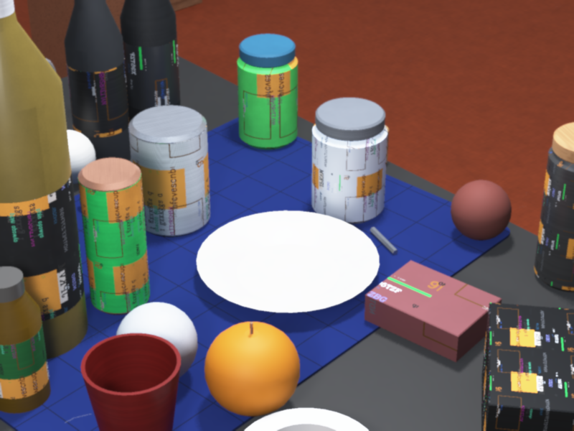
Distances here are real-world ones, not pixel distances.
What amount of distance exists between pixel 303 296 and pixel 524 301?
200 mm

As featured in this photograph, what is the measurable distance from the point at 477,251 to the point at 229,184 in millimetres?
274

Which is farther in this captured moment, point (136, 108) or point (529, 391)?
point (136, 108)

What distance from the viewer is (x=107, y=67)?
1.256 metres

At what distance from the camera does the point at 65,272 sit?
1007 millimetres

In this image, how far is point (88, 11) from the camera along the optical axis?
4.048 feet

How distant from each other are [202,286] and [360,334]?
0.521ft

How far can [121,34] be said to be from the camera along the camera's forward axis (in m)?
1.273

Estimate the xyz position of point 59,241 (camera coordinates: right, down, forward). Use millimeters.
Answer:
(-183, 20, 988)

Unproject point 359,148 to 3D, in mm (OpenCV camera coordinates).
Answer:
(69, -64, 1164)

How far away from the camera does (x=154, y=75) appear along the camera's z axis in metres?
1.324

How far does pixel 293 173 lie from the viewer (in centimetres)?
130.2

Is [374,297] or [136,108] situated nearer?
[374,297]

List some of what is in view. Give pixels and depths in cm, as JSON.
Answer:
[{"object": "box", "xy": [430, 309], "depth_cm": 104.5}]

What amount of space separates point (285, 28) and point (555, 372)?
122.74 inches

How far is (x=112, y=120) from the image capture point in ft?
4.226

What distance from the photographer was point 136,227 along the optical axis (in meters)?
1.048

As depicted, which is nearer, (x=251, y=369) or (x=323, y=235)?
(x=251, y=369)
